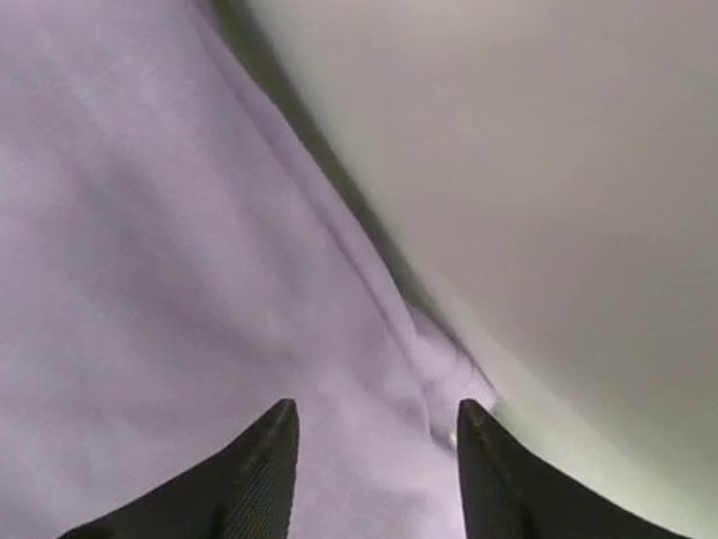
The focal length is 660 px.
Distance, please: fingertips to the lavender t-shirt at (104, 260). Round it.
8 cm
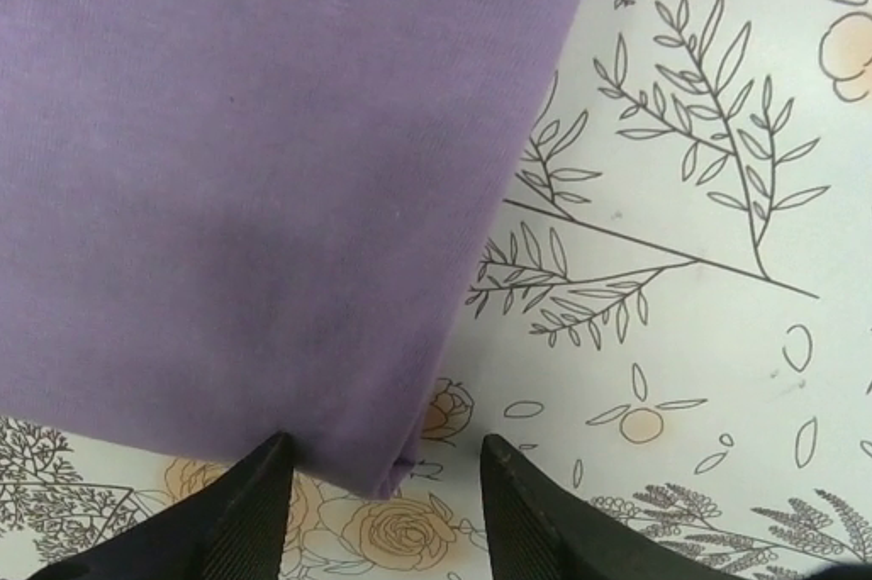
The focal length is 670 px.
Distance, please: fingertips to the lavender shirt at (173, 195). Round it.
7 cm
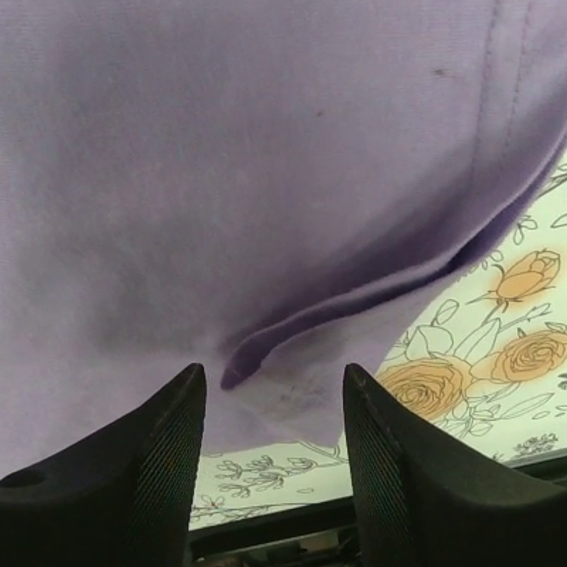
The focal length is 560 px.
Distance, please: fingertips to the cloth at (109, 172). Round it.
7 cm
